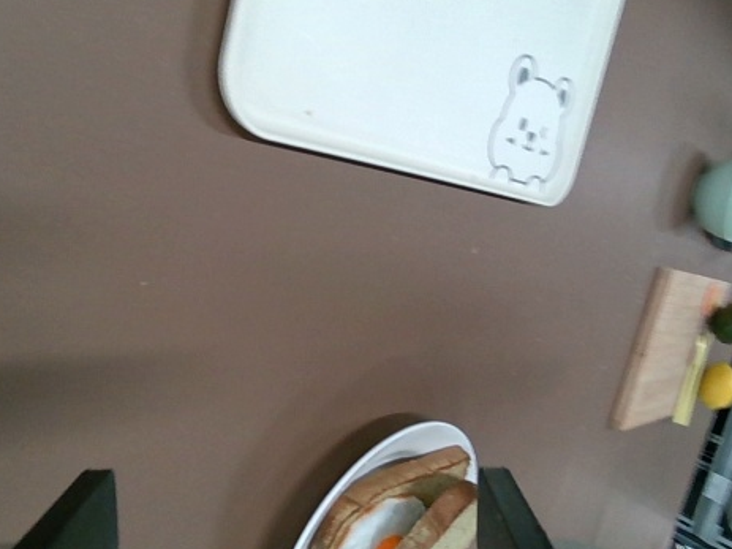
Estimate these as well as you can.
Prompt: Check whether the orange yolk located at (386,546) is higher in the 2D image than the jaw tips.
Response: no

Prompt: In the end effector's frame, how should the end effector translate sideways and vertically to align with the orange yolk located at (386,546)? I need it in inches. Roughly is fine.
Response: 2 right, then 7 down

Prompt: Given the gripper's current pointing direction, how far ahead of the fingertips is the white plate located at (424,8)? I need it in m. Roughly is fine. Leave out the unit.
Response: 0.24

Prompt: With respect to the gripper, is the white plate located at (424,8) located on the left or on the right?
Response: right

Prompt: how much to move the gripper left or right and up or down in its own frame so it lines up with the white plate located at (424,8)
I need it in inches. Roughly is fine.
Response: 3 right, then 8 up

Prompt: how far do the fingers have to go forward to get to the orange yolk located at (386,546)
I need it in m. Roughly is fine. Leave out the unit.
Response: 0.27

